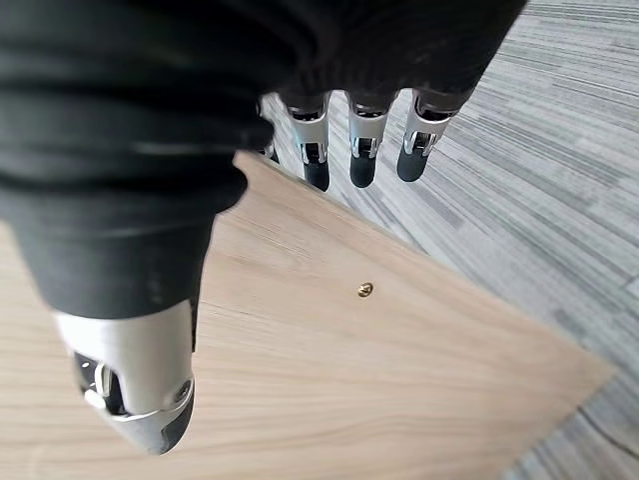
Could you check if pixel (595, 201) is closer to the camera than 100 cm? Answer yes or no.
Yes

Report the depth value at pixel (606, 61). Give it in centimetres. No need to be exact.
It's roughly 67 cm from the lens.

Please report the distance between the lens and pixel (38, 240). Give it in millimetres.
It's roughly 51 mm from the lens.

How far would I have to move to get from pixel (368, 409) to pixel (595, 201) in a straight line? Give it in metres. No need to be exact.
They're about 0.70 m apart.

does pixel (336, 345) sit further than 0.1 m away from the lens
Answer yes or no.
Yes

